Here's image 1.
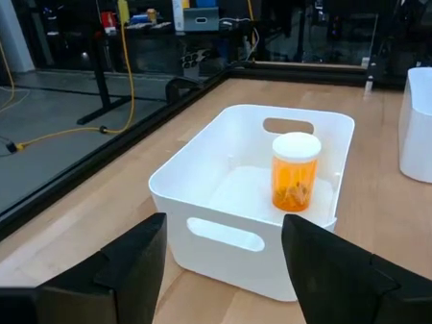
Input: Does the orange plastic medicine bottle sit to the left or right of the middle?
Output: right
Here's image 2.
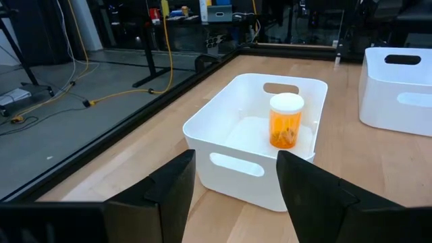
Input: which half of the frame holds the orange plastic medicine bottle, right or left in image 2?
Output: right
